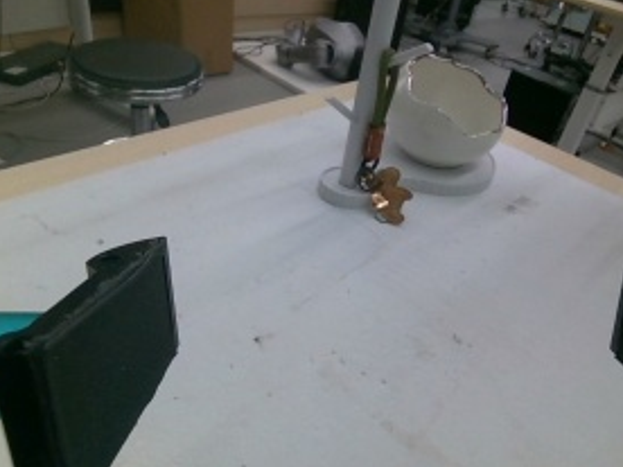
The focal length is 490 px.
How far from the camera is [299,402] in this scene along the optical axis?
0.30 m

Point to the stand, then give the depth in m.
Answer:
(369, 75), 0.421 m

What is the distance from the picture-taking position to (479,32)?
13.050ft

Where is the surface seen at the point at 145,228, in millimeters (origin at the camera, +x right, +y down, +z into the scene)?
(-136, -4, 415)

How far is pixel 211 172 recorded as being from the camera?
1.638ft

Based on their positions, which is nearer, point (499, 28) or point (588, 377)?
point (588, 377)

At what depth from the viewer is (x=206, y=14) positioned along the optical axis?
2.26 meters

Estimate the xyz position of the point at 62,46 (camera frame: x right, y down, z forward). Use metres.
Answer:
(-1.109, -0.837, 2.261)

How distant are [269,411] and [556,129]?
219.2 cm

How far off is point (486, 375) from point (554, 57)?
399.4 centimetres

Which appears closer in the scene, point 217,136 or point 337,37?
point 217,136

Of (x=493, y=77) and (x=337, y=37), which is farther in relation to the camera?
(x=493, y=77)

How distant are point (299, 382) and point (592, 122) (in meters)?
2.12

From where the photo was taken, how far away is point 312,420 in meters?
0.29

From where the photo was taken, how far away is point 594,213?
1.786ft

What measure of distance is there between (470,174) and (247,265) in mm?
290

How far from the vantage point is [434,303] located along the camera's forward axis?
0.39 meters

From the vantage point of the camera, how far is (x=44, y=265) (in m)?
0.37
